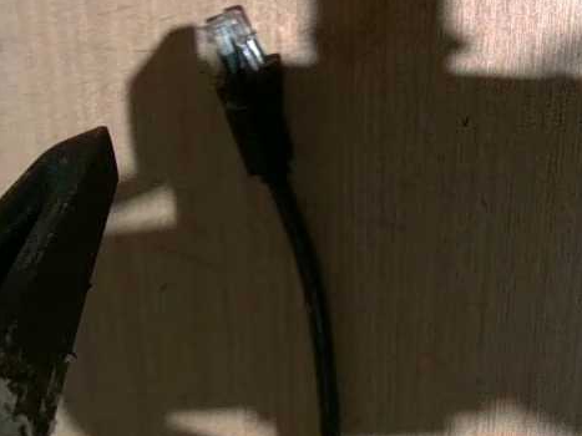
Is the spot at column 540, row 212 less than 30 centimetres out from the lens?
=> yep
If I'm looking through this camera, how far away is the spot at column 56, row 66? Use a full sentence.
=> The camera sees the spot at column 56, row 66 at a depth of 23.7 centimetres.
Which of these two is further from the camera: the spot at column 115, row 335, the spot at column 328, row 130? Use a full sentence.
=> Comparing how far the spot at column 115, row 335 and the spot at column 328, row 130 are from the camera, the farther is the spot at column 115, row 335.
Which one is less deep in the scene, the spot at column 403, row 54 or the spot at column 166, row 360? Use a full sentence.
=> Looking at the spot at column 403, row 54 and the spot at column 166, row 360, what sits nearer the lens is the spot at column 403, row 54.
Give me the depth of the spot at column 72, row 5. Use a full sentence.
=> Looking through the camera, the spot at column 72, row 5 is about 22.8 centimetres away.
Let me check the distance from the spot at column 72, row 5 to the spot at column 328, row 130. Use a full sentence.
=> Going straight from the spot at column 72, row 5 to the spot at column 328, row 130 covers 8.0 centimetres.
